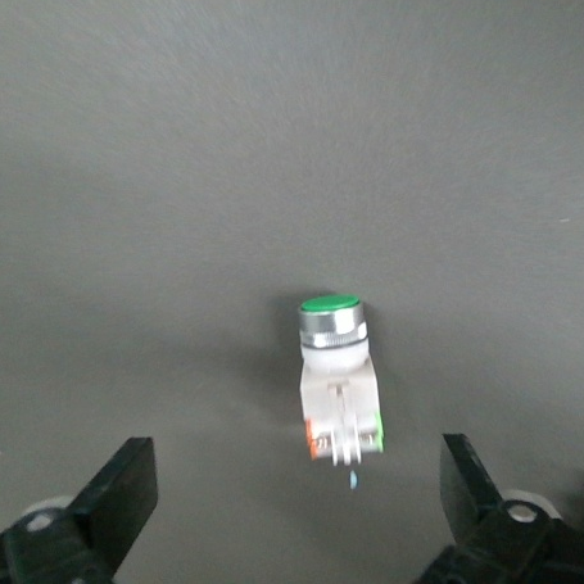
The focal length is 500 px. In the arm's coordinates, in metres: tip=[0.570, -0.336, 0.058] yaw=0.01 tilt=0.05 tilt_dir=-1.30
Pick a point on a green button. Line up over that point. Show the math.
Green button: pixel (334, 381)
Spot straight below the gripper: (303, 428)
Error right in the picture ≈ 0.012 m
Error up in the picture ≈ 0.019 m
Picture right, in the arm's axes = (cos(yaw), sin(yaw)) = (cos(0.01), sin(0.01)) = (1.000, 0.010)
Picture up, in the arm's axes = (-sin(yaw), cos(yaw)) = (-0.010, 1.000)
Move = error right · picture right + error up · picture up = 0.012 · (1.000, 0.010) + 0.019 · (-0.010, 1.000) = (0.012, 0.019) m
Target = tip + move = (0.570, -0.336) + (0.012, 0.019) = (0.582, -0.317) m
Distance to move = √(0.012² + 0.019²) = 0.022 m
Lined up before moving (within 0.02 m)? 0.022 ≥ 0.02, so no
